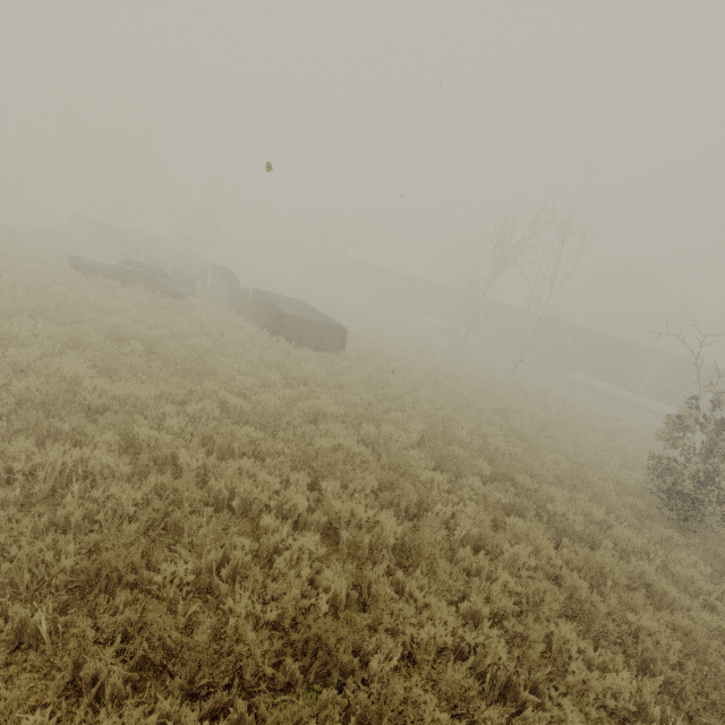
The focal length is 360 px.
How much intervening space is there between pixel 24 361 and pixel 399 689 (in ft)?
25.5

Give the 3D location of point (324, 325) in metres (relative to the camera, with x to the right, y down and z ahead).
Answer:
(-1.60, -1.55, 15.27)

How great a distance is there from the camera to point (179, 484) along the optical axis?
186 inches

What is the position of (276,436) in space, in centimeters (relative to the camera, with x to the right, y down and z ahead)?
(-173, 150, 733)

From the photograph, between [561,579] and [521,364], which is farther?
[521,364]

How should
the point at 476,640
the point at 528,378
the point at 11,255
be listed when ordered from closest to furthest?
the point at 476,640 < the point at 11,255 < the point at 528,378

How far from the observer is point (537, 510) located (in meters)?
8.19

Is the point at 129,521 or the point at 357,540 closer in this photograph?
the point at 129,521

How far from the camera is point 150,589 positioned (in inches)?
154

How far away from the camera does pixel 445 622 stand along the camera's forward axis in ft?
14.3

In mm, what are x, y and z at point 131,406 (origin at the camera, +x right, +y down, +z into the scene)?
(-4153, 786, 6531)

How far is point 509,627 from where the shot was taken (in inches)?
175

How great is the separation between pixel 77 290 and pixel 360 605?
12.9 metres

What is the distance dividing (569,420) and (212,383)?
16123 millimetres

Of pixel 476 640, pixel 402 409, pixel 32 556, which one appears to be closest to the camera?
pixel 32 556

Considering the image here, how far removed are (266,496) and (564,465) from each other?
951 centimetres

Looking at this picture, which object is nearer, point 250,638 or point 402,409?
point 250,638

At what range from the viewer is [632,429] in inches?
763

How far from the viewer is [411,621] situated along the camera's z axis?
13.5 feet
